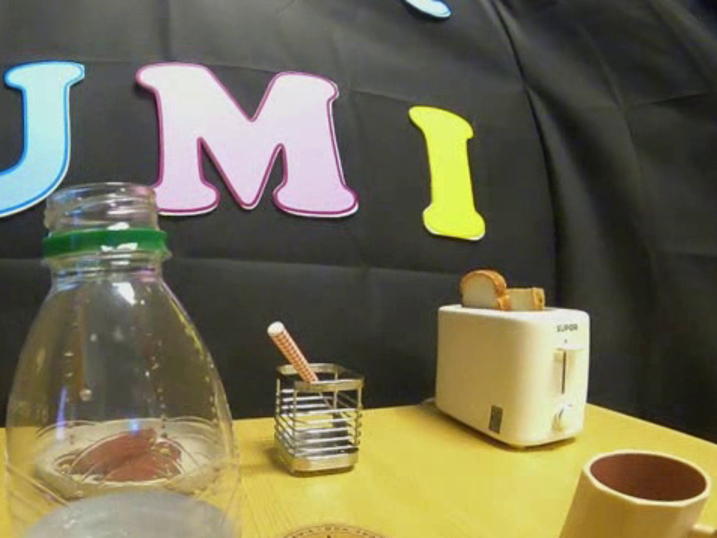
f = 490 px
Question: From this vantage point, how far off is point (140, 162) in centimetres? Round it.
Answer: 63

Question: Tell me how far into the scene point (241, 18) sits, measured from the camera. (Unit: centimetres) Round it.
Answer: 77

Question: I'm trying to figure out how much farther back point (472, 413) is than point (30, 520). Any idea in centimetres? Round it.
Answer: 50

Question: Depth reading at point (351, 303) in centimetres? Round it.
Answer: 76

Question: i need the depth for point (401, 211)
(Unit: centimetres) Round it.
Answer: 85

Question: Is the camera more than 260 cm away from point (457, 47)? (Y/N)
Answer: N

